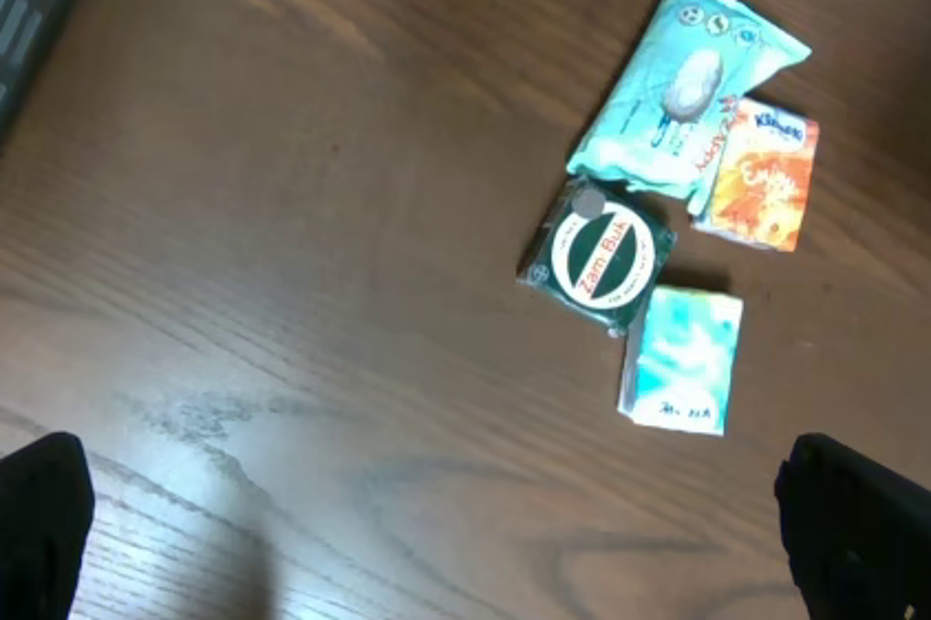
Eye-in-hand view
Question: Depth to the snack bag at pixel <755, 212>, please. In m, please.
Answer: approx. 0.381 m

Question: length the snack bag at pixel <755, 212> please
In m, please.
Answer: approx. 0.074 m

Question: Planning a pinch grasp on the snack bag at pixel <755, 212>: how wide is it (m)?
Answer: approx. 0.051 m

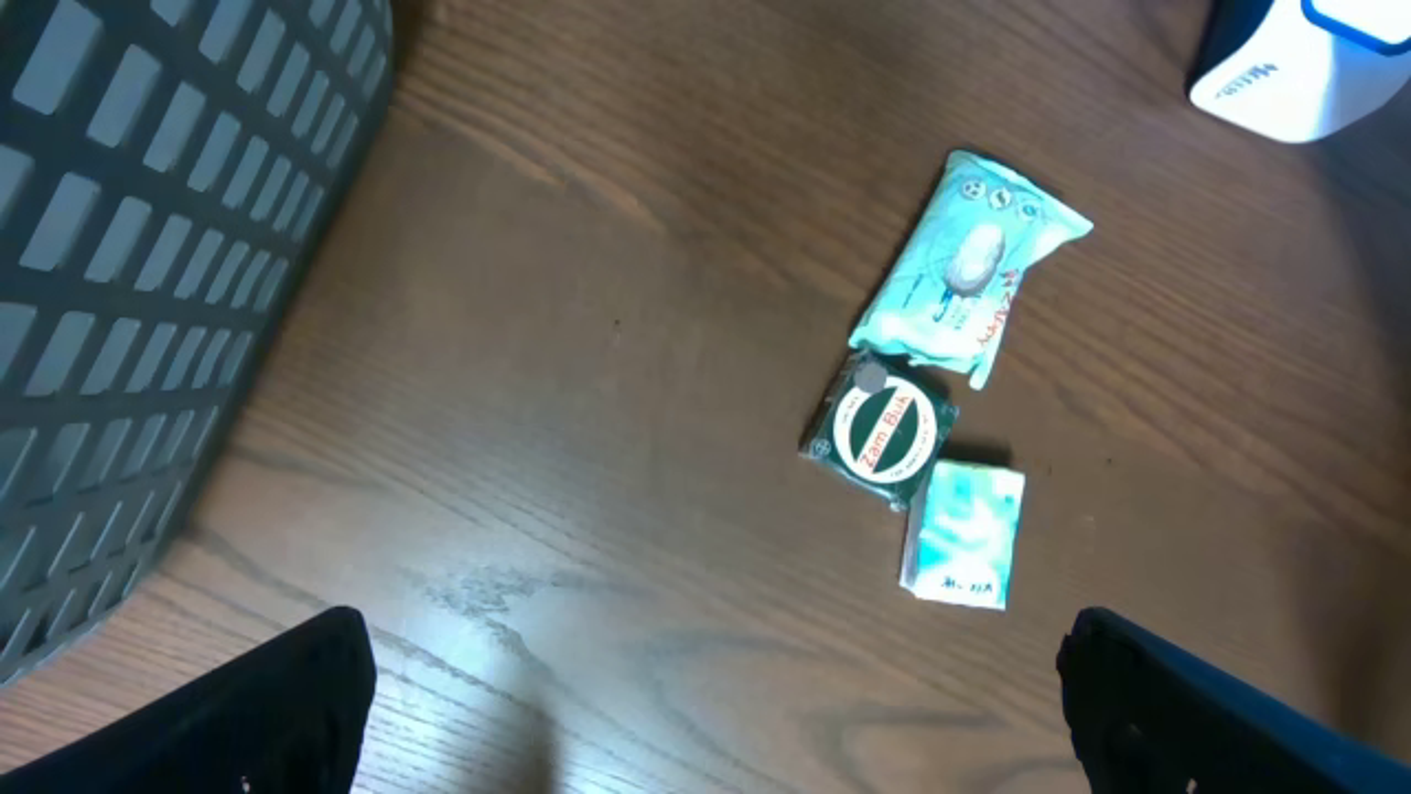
Question: Depth to the grey basket, please. In m, please.
Answer: approx. 0.213 m

